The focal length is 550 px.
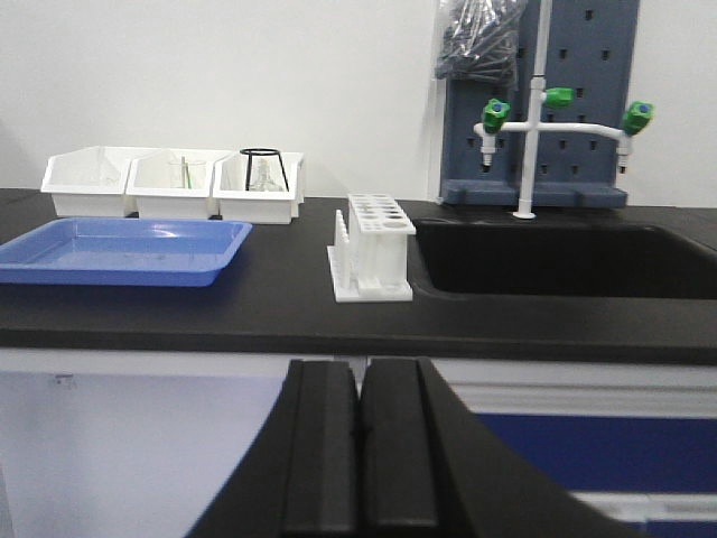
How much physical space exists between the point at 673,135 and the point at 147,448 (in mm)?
1313

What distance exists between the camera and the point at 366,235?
696 mm

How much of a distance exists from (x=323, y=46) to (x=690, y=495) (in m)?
1.05

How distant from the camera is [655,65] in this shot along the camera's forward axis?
1.23m

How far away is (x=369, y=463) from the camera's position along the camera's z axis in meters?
0.09

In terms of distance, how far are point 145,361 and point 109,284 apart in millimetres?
153

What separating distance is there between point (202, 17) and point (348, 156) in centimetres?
43.5

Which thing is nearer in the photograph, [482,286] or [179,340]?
[179,340]

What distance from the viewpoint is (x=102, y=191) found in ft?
3.39

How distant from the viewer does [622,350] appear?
61.1cm

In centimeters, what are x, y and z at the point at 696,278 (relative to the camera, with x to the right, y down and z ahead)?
(57.7, 4.1, 95.7)

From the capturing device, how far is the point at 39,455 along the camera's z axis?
1.09 m

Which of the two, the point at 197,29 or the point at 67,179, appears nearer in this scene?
the point at 67,179

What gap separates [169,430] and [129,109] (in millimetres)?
717

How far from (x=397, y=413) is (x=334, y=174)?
122.4cm

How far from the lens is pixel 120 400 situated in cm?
106.2

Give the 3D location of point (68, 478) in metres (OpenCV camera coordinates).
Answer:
(-0.574, 0.443, 1.109)

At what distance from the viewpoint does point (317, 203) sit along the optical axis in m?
1.25

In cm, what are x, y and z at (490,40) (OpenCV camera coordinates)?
(26.7, -43.6, 113.6)

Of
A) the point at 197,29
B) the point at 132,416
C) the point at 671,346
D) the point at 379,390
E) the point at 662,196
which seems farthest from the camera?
the point at 662,196

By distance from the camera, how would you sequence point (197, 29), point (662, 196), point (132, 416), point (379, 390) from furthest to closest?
point (662, 196) → point (197, 29) → point (132, 416) → point (379, 390)

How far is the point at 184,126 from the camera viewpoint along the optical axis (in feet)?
4.20

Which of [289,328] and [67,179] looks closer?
[289,328]
